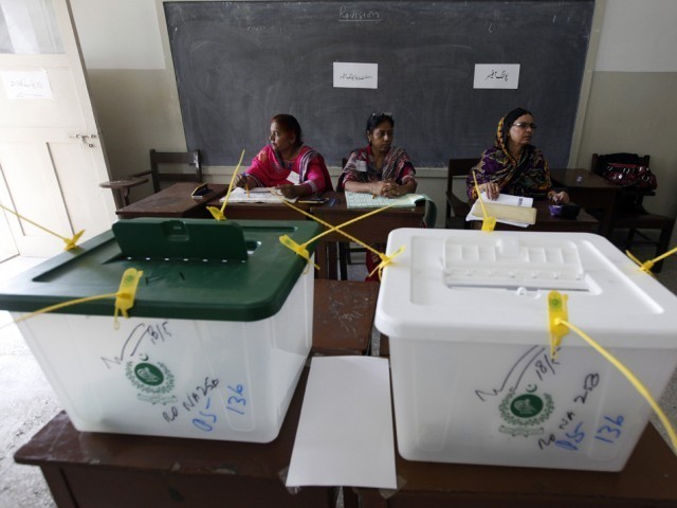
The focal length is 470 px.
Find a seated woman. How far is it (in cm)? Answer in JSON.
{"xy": [379, 170], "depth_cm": 291.2}
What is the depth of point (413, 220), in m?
2.235
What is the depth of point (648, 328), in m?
0.656
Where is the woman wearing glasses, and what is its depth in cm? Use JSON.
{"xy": [514, 163], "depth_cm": 274.8}
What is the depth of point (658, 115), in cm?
355.1
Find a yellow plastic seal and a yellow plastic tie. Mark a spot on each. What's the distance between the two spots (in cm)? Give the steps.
Yellow plastic seal: pixel (556, 320), depth ≈ 65.7 cm
Yellow plastic tie: pixel (340, 225), depth ≈ 103.6 cm
Difference in the image plane ≈ 33.9 cm
Depth difference = 103.6 − 65.7 = 37.9 cm
Distance = √(difference in the image plane² + depth difference²) = √(33.9² + 37.9²) = 50.8 cm
